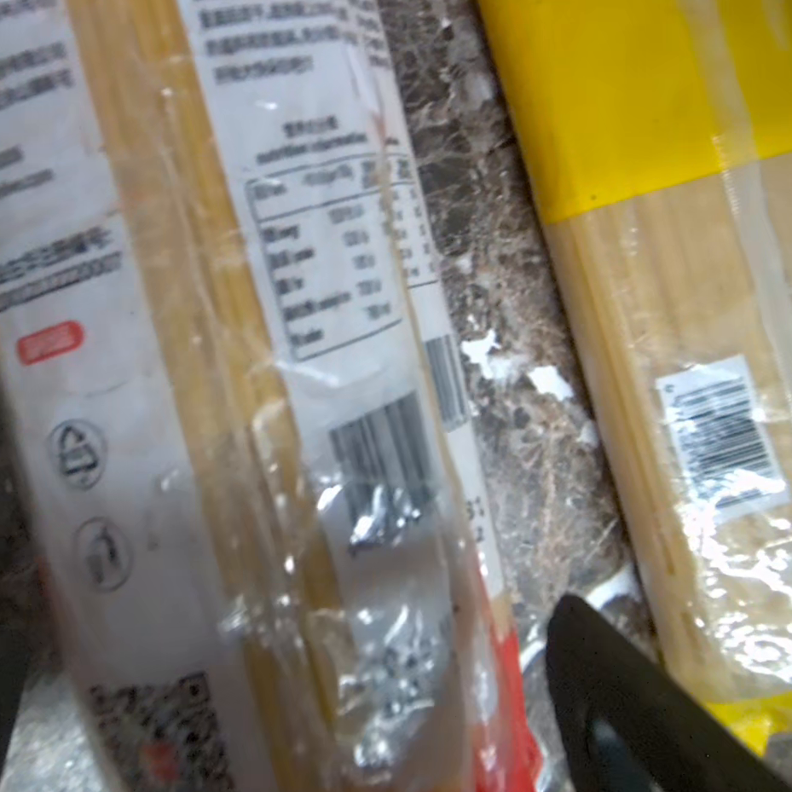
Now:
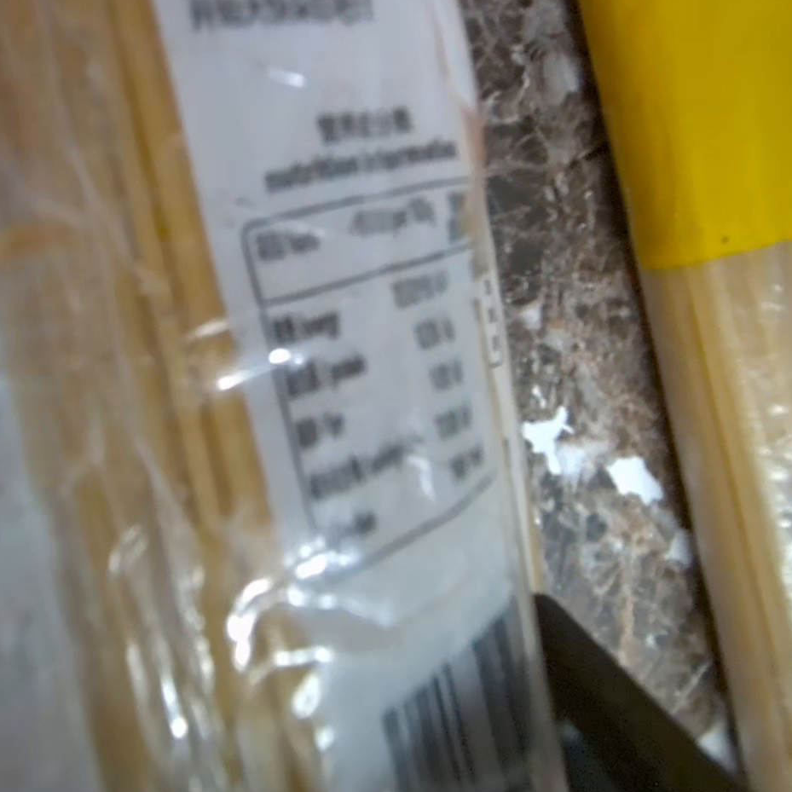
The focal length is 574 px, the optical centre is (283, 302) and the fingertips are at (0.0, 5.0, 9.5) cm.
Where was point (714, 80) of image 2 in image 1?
[581, 86]
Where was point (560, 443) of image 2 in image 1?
[491, 356]
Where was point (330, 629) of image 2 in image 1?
[299, 384]
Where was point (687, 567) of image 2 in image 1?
[594, 448]
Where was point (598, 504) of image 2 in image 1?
[523, 400]
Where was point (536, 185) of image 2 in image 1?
[463, 168]
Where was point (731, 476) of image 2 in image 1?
[612, 368]
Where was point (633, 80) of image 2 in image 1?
[525, 88]
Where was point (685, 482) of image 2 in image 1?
[587, 383]
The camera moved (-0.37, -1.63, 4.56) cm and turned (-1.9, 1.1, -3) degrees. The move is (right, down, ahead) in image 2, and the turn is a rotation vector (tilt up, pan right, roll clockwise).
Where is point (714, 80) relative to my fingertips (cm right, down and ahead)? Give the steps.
Same point in image 1: (581, 86)
Lens distortion: small
Without the rotation = (581, 86) rotated by (1.9, -1.1, 3) degrees = (582, 82)
Disparity in x = 582 − 714 = -132 px
Pixels from centre = 582 − 283 = 299 px
Depth = (focal length × move right − pixels from centre × move ahead) / disparity = (574 × (-0.37) − 299 × 4.56) / (-132) = (-212.38 − 1363.44) / (-132) = -1575.82 / (-132) = 11.9 cm
Right of the camera ≈ 9.0 cm
Down from the camera ≈ -4.3 cm
Offset = (right, down, depth) − fingertips = (9.0, -4.3, 11.9) − (0.0, 5.0, 9.5) = (9.0, -9.3, 2.4) cm
Between the fingers? no
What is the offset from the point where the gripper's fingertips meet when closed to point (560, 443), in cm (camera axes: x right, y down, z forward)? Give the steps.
Same point in image 1: (491, 356)
Lens distortion: small
Without the rotation = (491, 356) rotated by (1.9, -1.1, 3) degrees = (475, 347)
Disparity in y = 347 − 443 = -96 px
Pixels from centre = 347 − 302 = 45 px
Depth = (focal length × move down − pixels from centre × move ahead) / disparity = (574 × (-1.63) − 45 × 4.56) / (-96) = (-935.62 − 205.2) / (-96) = -1140.82 / (-96) = 11.9 cm
Right of the camera = (x − centre x) × depth / focal length = (560 − 283) × 11.9 / 574 = 5.7 cm
Down from the camera = (y − centre y) × depth / focal length = (443 − 302) × 11.9 / 574 = 2.9 cm
Offset = (right, down, depth) − fingertips = (5.7, 2.9, 11.9) − (0.0, 5.0, 9.5) = (5.7, -2.1, 2.4) cm
Between the fingers? no
